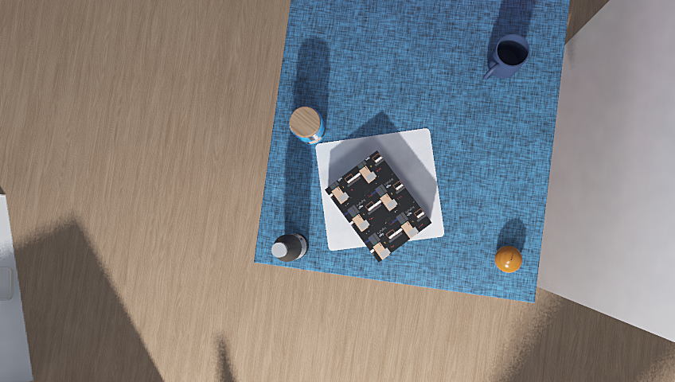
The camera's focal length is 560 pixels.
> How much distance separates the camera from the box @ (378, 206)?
Approx. 1.28 meters.
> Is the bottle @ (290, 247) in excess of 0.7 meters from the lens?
Yes.
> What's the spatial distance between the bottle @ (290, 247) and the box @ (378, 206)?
Approx. 0.24 meters.
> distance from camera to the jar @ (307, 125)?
Approx. 1.26 meters.
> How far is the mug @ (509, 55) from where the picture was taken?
Approx. 1.34 meters.
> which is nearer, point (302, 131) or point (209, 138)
Point (302, 131).
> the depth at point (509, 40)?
Approx. 1.28 meters.
